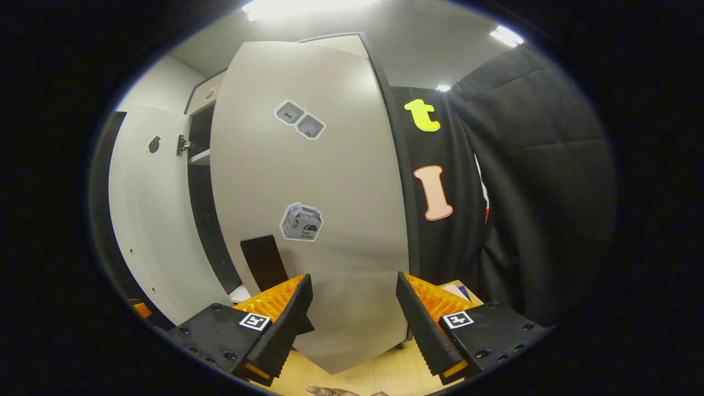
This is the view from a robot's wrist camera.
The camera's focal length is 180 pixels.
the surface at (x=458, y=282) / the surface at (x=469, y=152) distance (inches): 32
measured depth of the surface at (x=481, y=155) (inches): 29
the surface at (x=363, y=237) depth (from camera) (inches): 11
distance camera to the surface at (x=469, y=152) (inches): 32
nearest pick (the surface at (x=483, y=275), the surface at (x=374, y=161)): surface at (x=374, y=161)
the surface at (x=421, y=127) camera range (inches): 34
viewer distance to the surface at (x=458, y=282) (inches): 27
